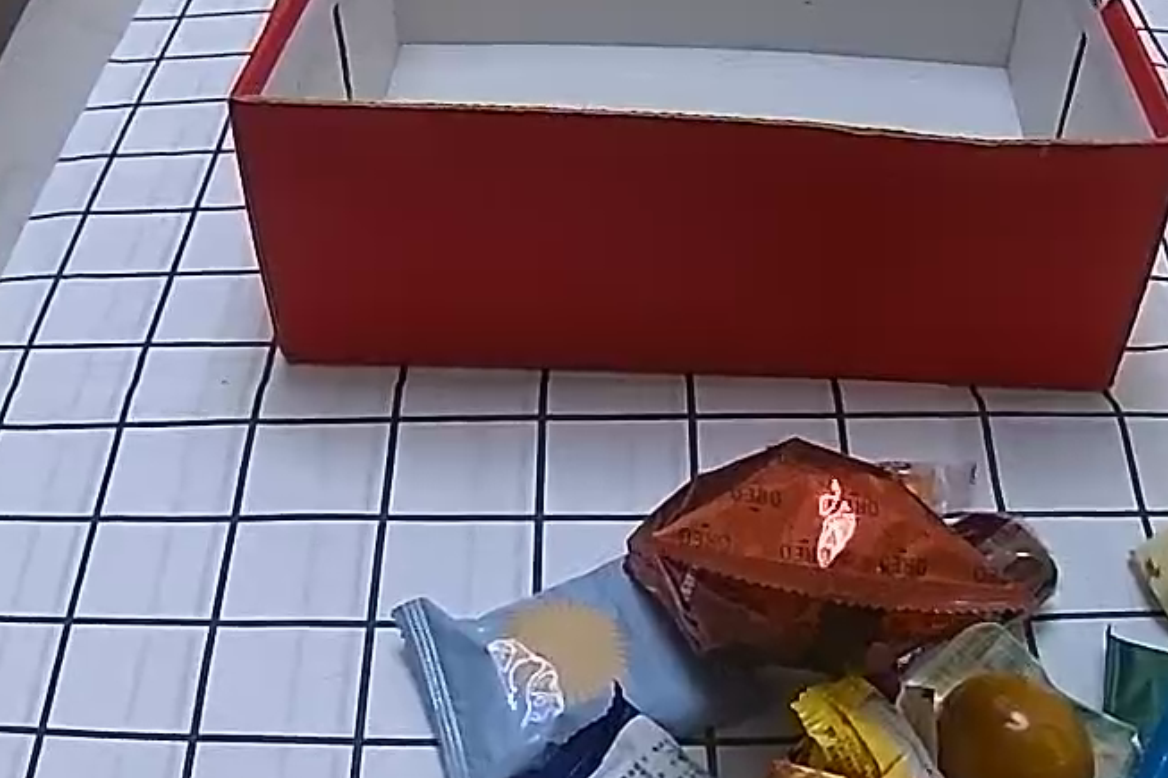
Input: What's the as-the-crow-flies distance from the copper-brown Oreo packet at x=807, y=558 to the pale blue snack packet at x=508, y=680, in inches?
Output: Around 3.7 in, point to point.
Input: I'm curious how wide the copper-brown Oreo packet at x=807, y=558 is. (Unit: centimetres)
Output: Around 5.0 cm, I'd say.
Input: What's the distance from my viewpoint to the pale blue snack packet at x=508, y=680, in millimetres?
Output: Around 346 mm.
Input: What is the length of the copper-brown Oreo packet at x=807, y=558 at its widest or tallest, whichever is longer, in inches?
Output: Probably 3.8 in.
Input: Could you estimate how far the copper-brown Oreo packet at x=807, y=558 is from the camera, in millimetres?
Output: It's roughly 303 mm from the lens.
